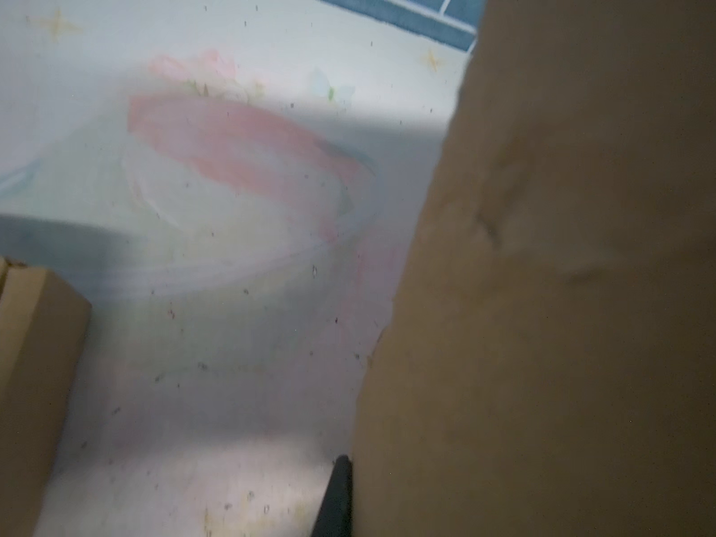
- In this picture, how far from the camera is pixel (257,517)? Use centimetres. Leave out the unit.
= 15.0
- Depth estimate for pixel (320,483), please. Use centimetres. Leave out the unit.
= 16.5
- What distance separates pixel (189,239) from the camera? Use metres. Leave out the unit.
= 0.196
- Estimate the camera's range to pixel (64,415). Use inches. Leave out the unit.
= 5.5
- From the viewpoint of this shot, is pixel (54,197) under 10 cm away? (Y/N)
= N.
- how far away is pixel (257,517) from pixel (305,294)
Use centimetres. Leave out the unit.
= 12.1
